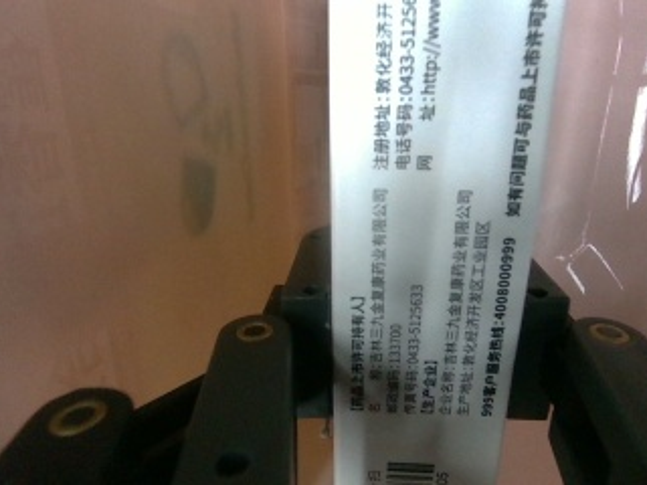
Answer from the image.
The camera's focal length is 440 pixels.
1. How do the spot at x=356, y=306 and the spot at x=573, y=116 compare, which is closer to the camera?
the spot at x=356, y=306
2. Does the spot at x=364, y=176 lie beyond 0.043 m of the camera?
yes
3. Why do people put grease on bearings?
Grease cuts friction and wear between the moving parts and helps keep out dirt and moisture.
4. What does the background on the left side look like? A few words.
blurry, smooth orange-brown surface
5. Q: distance between the spot at x=573, y=116 and the spot at x=470, y=423? Answer in meters.
0.107 m
6. The white printed carton at pixel x=433, y=203 — depth? Answer in meters.
0.064 m
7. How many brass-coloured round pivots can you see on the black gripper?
There are three brass-coloured pivots visible.
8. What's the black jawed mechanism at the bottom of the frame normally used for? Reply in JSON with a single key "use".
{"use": "gripping and holding objects"}
